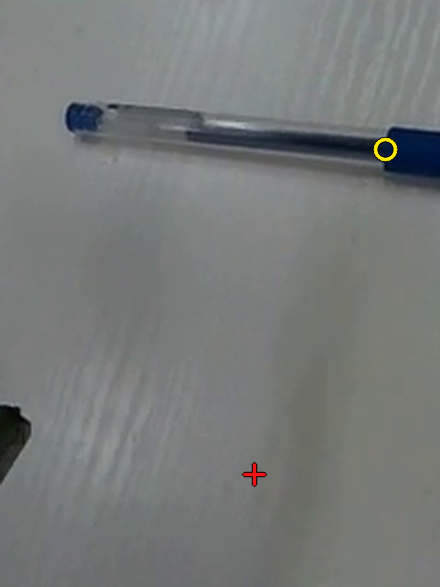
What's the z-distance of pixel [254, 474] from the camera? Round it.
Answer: It's roughly 21 centimeters from the lens.
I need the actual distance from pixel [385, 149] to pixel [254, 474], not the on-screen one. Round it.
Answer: It comes to 8 centimeters.
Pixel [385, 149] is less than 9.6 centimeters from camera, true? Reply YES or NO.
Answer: NO
